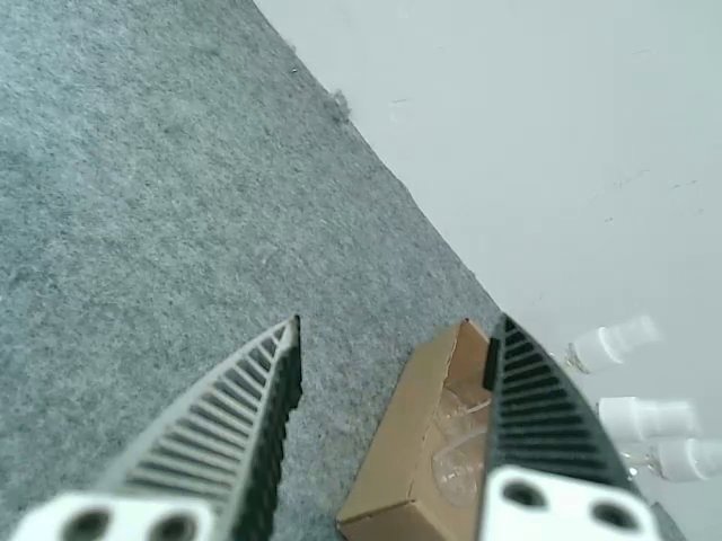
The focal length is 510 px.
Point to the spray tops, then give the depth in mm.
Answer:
(616, 343), 333 mm

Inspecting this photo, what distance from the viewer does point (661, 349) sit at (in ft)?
1.722

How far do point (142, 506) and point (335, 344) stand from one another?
0.292 metres

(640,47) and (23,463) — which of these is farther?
(640,47)

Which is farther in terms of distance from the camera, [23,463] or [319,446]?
[319,446]

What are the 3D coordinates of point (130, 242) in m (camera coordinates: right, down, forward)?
(-0.131, -0.018, 0.290)

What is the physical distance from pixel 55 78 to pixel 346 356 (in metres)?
0.262

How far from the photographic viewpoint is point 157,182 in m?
0.332

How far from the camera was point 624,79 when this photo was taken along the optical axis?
17.65 inches

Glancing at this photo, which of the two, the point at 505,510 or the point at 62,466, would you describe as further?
the point at 62,466

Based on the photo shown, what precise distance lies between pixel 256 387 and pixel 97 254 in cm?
20.8

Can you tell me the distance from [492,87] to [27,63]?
39.1 centimetres

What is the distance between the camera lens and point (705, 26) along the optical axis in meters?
0.407

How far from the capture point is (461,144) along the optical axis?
54.5 centimetres

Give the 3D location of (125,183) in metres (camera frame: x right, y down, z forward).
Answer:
(-0.144, -0.056, 0.313)

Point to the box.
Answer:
[423,450]

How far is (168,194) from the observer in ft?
1.089

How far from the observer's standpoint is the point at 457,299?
522 millimetres

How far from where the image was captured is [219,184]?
37.2cm
